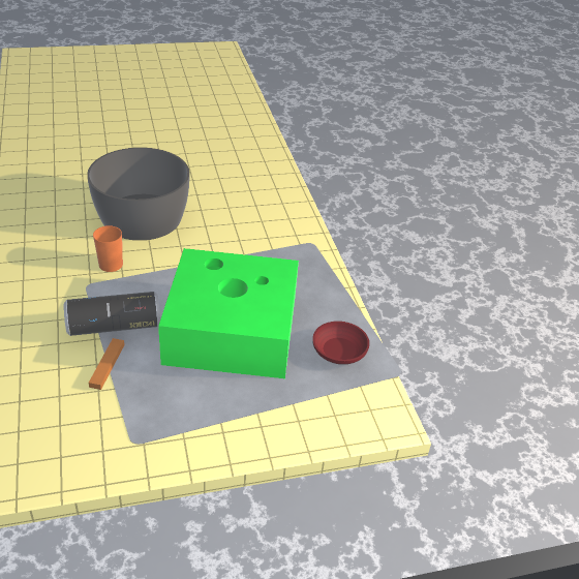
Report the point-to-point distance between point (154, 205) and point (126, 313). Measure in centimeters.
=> 22.9cm.
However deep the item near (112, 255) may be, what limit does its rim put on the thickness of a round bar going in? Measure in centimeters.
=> 4.3cm.
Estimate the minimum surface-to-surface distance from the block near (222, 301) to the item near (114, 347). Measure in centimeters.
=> 6.0cm.
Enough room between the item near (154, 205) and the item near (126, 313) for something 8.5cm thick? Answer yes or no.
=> Yes.
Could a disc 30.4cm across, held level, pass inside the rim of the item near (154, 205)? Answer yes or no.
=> No.
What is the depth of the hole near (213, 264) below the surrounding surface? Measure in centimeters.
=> 1.5cm.
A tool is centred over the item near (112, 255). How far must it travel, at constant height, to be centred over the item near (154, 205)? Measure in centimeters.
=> 14.2cm.
